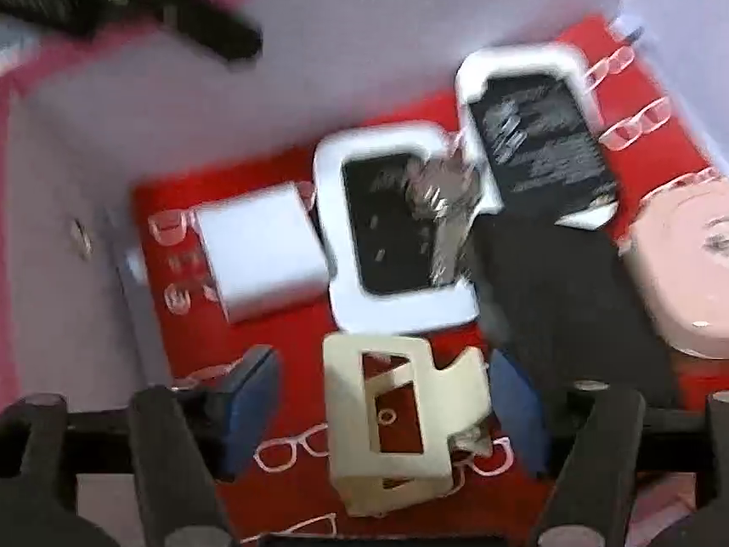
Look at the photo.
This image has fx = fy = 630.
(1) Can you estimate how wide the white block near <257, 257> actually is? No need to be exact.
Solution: 0.04 m
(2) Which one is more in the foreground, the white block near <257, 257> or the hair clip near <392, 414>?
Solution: the hair clip
